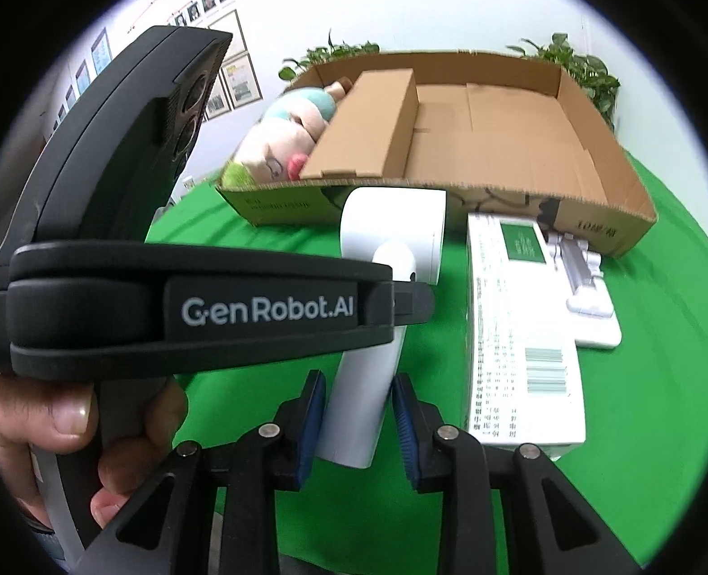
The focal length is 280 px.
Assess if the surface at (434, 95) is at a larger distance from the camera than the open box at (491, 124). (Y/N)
Y

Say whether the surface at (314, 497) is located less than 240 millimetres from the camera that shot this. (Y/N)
Y

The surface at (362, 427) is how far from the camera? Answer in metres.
Approximately 0.100 metres.

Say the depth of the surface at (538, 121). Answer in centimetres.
Looks like 27.6 centimetres.

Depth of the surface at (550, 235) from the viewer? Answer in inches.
7.0 inches or so.

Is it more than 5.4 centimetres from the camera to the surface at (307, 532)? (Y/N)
Y

